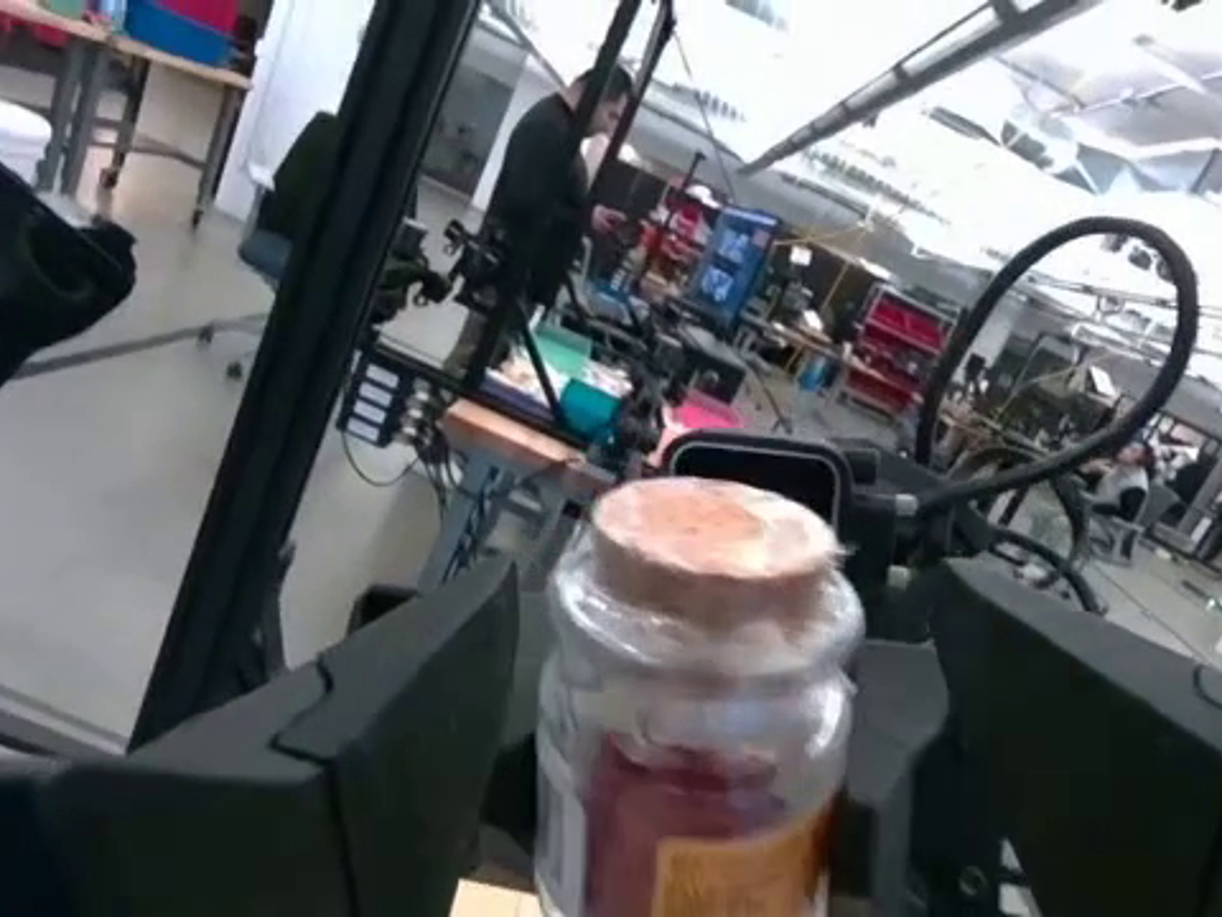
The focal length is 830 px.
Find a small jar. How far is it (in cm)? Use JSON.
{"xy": [703, 607], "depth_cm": 9.1}
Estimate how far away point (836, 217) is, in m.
5.502
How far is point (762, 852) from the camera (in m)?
0.097
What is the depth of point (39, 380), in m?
2.899
